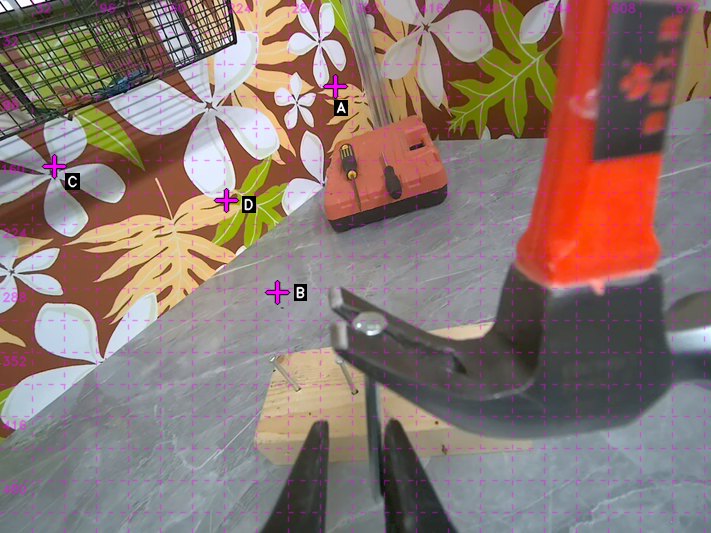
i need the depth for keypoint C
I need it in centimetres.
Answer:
40.6cm.
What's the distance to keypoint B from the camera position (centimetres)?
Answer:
45.3cm.
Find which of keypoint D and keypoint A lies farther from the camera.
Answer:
Keypoint A.
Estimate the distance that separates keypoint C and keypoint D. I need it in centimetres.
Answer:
22.9cm.
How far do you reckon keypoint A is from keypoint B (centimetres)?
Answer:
47.5cm.
